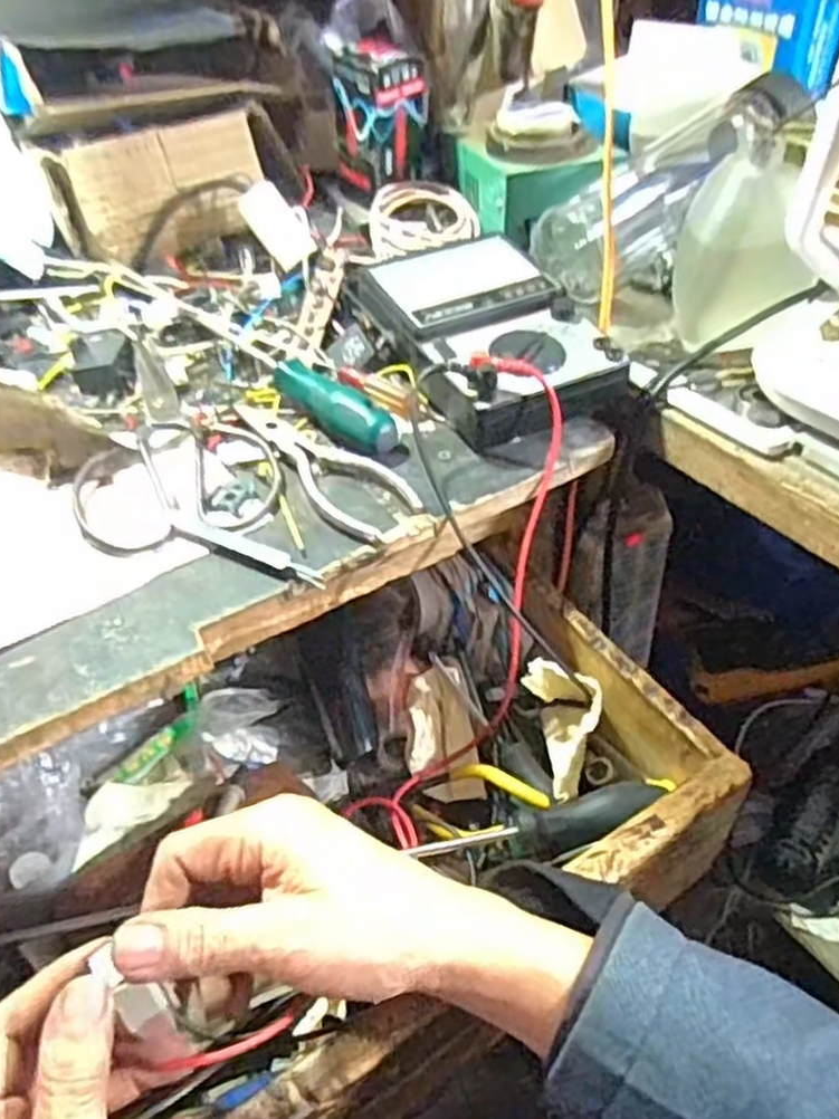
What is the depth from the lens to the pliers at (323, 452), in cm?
49.1
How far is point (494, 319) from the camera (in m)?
0.520
